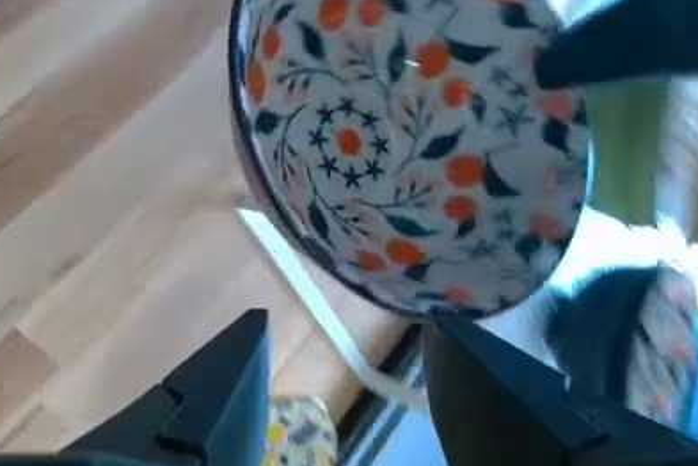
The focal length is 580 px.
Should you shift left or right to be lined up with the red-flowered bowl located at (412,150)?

In the photo, the red-flowered bowl located at (412,150) is found to the right of the gripper.

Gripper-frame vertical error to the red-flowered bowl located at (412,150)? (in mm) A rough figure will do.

Viewed through the wrist-mounted camera, the red-flowered bowl located at (412,150) is displaced vertically from the gripper's boresight by 13 millimetres up.

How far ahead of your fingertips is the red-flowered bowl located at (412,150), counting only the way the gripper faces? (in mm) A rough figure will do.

Along the tool axis, the red-flowered bowl located at (412,150) sits beyond the tool tip by 96 millimetres.

